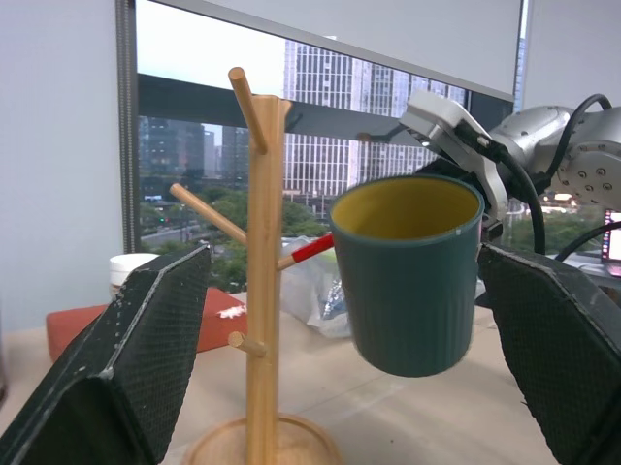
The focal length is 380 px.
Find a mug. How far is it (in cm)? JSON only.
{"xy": [408, 307], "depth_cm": 20.2}
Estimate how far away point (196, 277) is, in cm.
8.8
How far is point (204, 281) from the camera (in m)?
0.093
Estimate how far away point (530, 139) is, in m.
0.279
